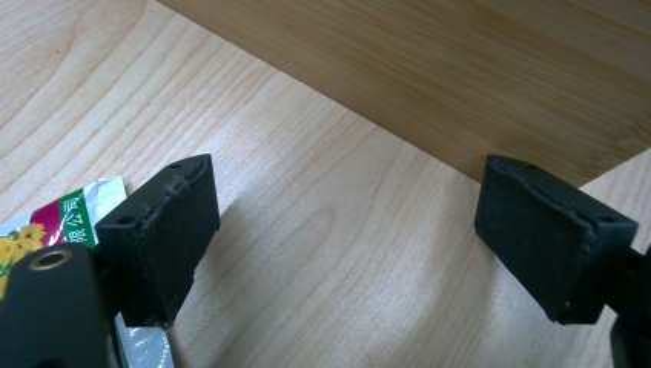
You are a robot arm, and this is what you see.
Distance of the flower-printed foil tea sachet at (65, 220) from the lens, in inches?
3.6 in
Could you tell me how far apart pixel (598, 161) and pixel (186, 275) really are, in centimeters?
9.5 cm
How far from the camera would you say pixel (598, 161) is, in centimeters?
7.5 cm
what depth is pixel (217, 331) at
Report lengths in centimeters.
8.8 cm
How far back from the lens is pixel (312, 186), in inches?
4.2 in
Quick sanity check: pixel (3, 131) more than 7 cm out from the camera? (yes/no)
Yes
